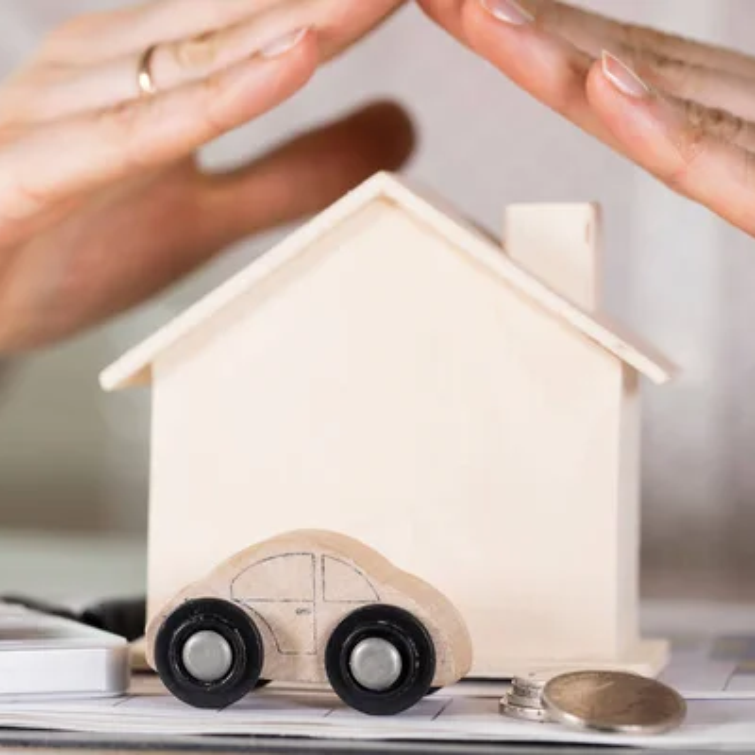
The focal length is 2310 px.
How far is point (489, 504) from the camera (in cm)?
46.0
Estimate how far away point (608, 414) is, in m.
0.457
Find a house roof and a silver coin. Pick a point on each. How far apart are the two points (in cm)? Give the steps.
House roof: pixel (446, 231), depth ≈ 45.4 cm
Silver coin: pixel (614, 703), depth ≈ 41.0 cm
Gap in the image plane ≈ 9.0 cm
Depth gap = 45.4 − 41.0 = 4.4 cm
Total distance = √(gap in the image plane² + depth gap²) = √(9.0² + 4.4²) = 10.0 cm
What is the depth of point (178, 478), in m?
0.471
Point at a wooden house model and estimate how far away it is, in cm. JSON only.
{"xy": [414, 418], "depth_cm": 46.2}
